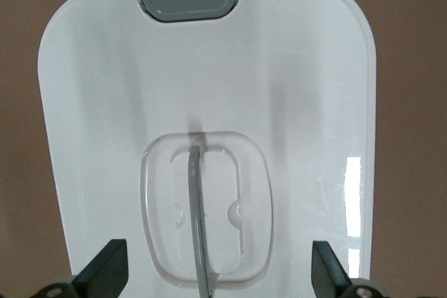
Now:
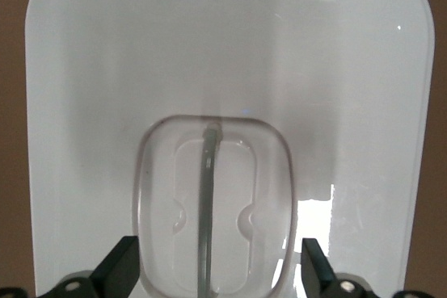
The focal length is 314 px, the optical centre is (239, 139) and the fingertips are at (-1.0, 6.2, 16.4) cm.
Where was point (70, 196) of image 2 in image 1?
[92, 205]
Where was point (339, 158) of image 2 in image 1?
[304, 157]
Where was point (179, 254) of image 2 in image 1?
[184, 245]
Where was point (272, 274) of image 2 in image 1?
[261, 254]
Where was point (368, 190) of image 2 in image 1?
[331, 181]
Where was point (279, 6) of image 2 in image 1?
[240, 38]
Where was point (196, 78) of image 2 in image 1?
[180, 103]
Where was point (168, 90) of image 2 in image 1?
[159, 114]
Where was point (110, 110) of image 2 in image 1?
[114, 134]
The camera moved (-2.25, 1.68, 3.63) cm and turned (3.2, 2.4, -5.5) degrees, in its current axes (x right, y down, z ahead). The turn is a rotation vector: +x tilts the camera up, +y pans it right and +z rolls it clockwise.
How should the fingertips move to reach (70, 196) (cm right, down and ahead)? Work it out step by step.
Same point in image 1: (92, 205)
Lens distortion: small
Without the rotation = (92, 205) rotated by (-3.2, -2.4, 5.5) degrees = (67, 210)
Shift in y = 210 - 196 = 14 px
Pixels from centre = 210 - 139 = 71 px
Depth = (focal length * move down - pixels from centre * move ahead) / shift = (314 * 1.68 - 71 * 3.63) / 14 = (527.52 - 257.73) / 14 = 269.79 / 14 = 19.3 cm
Right of the camera = (x - centre x) * depth / focal length = (70 - 239) * 19.3 / 314 = -10.4 cm
Down from the camera = (y - centre y) * depth / focal length = (196 - 139) * 19.3 / 314 = 3.5 cm
From the fingertips = (right, down, depth) - fingertips = (-10.4, 3.5, 19.3) - (-1.0, 6.2, 16.4) = (-9.4, -2.7, 2.9) cm
Between the fingers? no
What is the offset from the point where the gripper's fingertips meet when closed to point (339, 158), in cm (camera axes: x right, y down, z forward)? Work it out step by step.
Same point in image 1: (304, 157)
Lens distortion: small
Without the rotation = (304, 157) rotated by (-3.2, -2.4, 5.5) degrees = (288, 180)
Shift in x = 288 - 339 = -51 px
Pixels from centre = 288 - 239 = 49 px
Depth = (focal length * move right - pixels from centre * move ahead) / shift = (314 * (-2.25) - 49 * 3.63) / (-51) = (-706.5 - 177.87) / (-51) = -884.37 / (-51) = 17.3 cm
Right of the camera = (x - centre x) * depth / focal length = (339 - 239) * 17.3 / 314 = 5.5 cm
Down from the camera = (y - centre y) * depth / focal length = (158 - 139) * 17.3 / 314 = 1.0 cm
From the fingertips = (right, down, depth) - fingertips = (5.5, 1.0, 17.3) - (-1.0, 6.2, 16.4) = (6.5, -5.2, 0.9) cm
Between the fingers? no
